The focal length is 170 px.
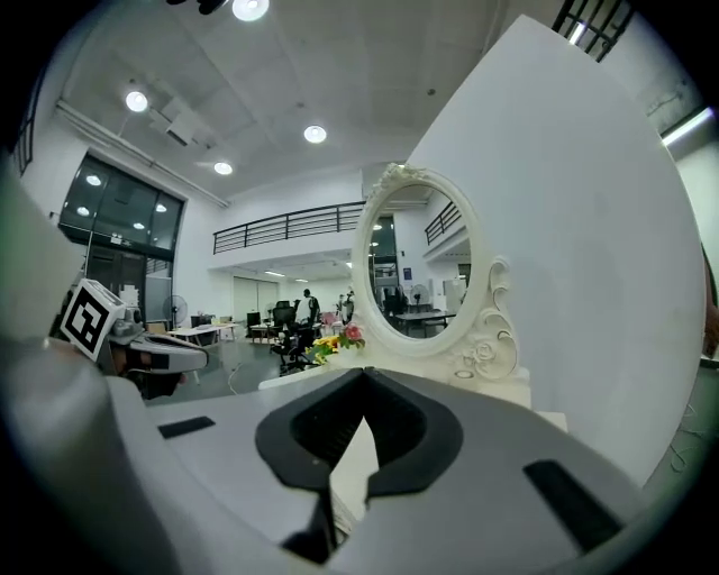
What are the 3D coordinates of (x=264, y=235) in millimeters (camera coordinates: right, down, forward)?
(-2825, -1436, 4353)

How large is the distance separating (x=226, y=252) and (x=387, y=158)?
18.046ft

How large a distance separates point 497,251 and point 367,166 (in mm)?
5186

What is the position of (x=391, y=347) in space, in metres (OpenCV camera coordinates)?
(0.102, 0.228, 0.598)

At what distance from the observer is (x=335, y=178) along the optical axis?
4.487 meters

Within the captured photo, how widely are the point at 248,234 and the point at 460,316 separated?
5.654m

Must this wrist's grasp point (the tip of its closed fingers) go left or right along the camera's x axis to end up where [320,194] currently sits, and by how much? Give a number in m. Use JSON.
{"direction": "left", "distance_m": 1.210}

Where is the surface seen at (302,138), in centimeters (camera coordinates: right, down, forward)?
(-156.5, -377.9, 343.3)

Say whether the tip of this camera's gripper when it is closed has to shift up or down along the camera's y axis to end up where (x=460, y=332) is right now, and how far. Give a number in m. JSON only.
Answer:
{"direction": "down", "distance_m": 0.078}

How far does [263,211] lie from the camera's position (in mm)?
4446

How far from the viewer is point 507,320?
0.340 m

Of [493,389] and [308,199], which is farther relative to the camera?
[308,199]

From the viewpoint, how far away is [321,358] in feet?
2.449

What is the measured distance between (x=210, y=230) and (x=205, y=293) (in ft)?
6.892

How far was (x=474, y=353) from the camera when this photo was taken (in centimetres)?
39.1

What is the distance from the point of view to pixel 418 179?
1.699 feet

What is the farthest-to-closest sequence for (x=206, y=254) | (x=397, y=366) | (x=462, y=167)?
(x=206, y=254)
(x=397, y=366)
(x=462, y=167)

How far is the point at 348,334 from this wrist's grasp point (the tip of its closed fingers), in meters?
0.577

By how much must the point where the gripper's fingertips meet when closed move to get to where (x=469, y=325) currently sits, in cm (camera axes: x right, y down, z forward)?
(28.9, 5.3, 30.2)

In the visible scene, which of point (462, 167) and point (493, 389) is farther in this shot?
point (462, 167)

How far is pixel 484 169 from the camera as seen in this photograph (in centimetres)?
35.4

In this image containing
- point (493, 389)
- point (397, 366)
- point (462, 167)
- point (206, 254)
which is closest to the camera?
point (493, 389)

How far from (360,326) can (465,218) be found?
22.49 inches

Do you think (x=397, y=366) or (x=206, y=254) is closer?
(x=397, y=366)

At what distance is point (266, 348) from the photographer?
3633 millimetres

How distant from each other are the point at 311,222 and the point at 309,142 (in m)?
2.195

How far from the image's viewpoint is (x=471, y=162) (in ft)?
1.245
